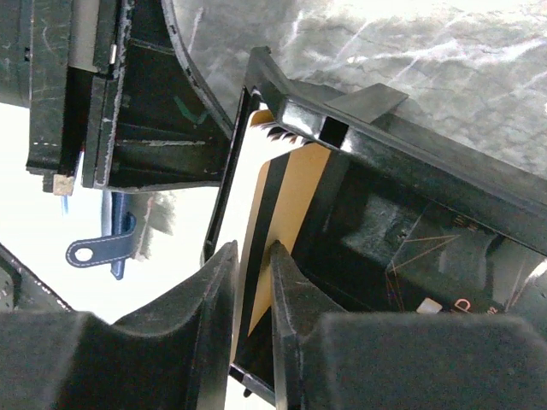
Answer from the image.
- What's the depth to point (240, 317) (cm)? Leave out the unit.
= 14.5
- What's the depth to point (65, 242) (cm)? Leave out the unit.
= 33.4
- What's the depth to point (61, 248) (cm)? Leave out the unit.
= 34.0
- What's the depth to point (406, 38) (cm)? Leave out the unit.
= 15.3
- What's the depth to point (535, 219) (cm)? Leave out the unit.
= 7.9
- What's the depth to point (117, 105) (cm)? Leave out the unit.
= 13.5
